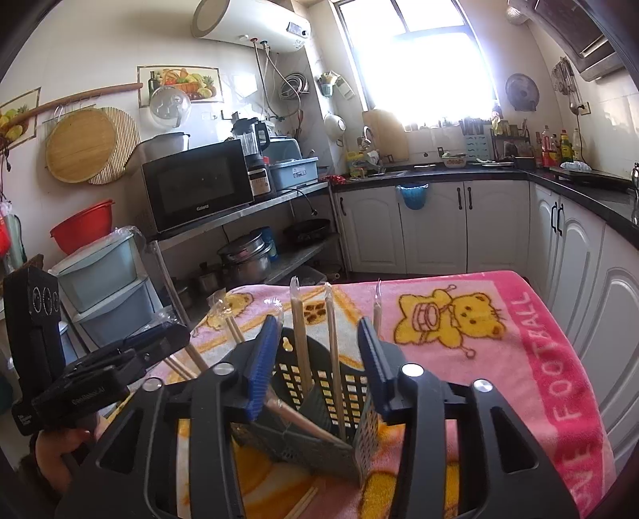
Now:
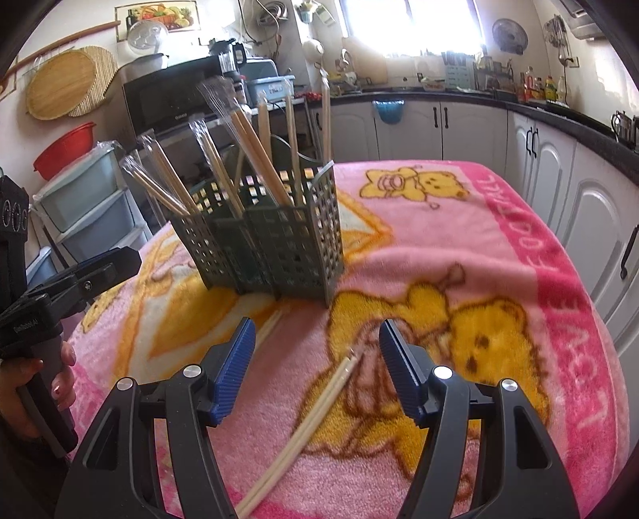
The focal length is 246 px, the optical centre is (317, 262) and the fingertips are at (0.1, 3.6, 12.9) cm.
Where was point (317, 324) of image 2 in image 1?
[350, 502]
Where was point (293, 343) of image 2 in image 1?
[327, 518]
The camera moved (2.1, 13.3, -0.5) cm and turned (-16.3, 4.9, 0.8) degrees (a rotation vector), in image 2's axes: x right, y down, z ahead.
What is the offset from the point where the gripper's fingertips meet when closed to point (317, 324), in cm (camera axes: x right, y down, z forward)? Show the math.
Same point in image 1: (350, 502)
Lens distortion: too large to triangulate
Estimated depth ≈ 22.5 cm
Right of the camera ≈ 0.1 cm
Down from the camera ≈ 5.8 cm
Offset = (right, down, depth) − fingertips = (0.1, 5.8, 22.5) − (0.1, 3.6, 12.9) = (0.0, 2.2, 9.6) cm
Between the fingers? no
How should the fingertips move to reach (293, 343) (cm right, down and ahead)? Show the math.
Same point in image 1: (327, 518)
Lens distortion: too large to triangulate
Estimated depth ≈ 21.2 cm
Right of the camera ≈ -2.1 cm
Down from the camera ≈ 7.3 cm
Offset = (right, down, depth) − fingertips = (-2.1, 7.3, 21.2) − (0.1, 3.6, 12.9) = (-2.2, 3.7, 8.3) cm
Between the fingers? no
